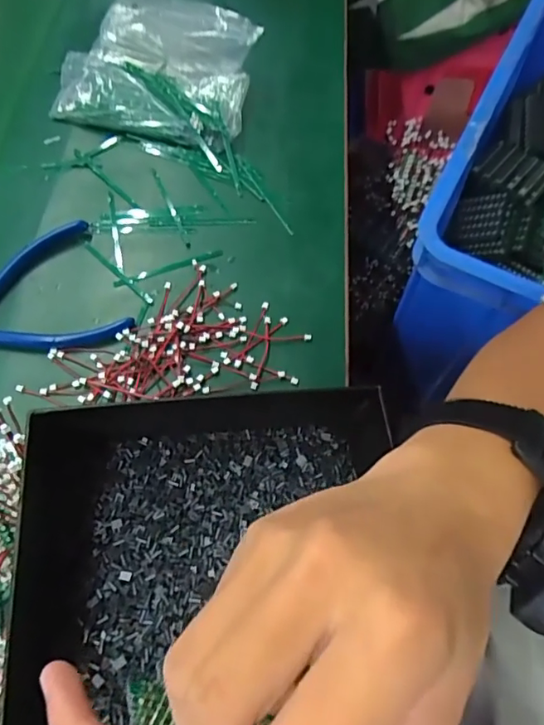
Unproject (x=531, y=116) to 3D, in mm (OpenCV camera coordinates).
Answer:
(395, -375, 798)

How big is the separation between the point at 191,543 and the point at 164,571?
0.02 metres

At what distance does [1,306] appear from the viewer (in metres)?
0.38

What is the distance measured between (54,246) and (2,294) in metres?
0.05

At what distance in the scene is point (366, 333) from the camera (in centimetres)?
77.8

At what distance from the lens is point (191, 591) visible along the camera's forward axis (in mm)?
277

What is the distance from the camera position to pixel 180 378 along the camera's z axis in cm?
36.5

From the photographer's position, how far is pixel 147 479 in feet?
0.99

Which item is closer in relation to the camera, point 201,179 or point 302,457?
point 302,457

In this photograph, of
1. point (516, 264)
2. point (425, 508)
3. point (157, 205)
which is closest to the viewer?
point (425, 508)

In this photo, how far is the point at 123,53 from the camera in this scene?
0.51 m

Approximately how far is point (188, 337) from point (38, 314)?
11.5 centimetres

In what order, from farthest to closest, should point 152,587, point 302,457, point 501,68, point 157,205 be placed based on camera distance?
point 501,68, point 157,205, point 302,457, point 152,587

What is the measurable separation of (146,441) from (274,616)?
0.19 m

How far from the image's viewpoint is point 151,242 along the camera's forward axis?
42.4 centimetres

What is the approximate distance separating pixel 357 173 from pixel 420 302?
314 millimetres

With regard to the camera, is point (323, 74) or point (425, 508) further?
point (323, 74)

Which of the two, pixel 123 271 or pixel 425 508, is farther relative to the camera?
pixel 123 271

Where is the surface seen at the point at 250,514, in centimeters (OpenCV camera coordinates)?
(-1.2, 8.4, 30.0)

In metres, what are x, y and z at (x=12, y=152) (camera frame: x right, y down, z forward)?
(-0.227, -0.185, 0.451)

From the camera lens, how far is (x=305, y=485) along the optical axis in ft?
1.03

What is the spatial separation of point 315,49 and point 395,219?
0.907ft

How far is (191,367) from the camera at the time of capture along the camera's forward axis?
0.37 meters
